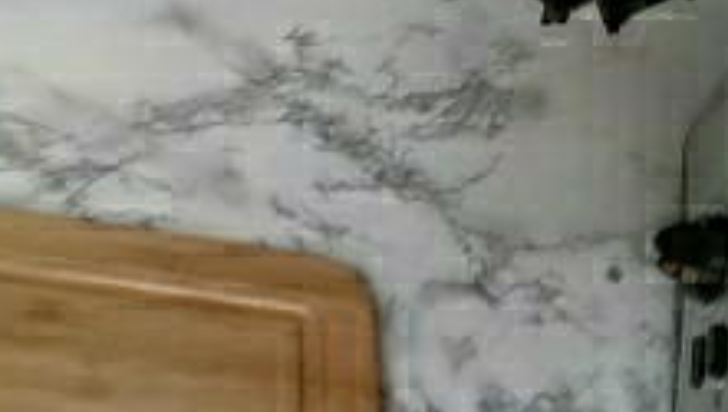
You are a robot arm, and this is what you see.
From where the picture was taken, point [597, 238] is about 37.6 cm away.
A straight line from point [574, 275] to point [334, 44] would be 12.8 cm long.
Point [367, 318] is at a depth of 34.3 cm.
Between point [156, 37] and point [584, 77], the distance is 16.8 cm.
The depth at point [574, 275] is 37.0 cm.
Measured from the camera, point [584, 77] is 39.8 cm away.
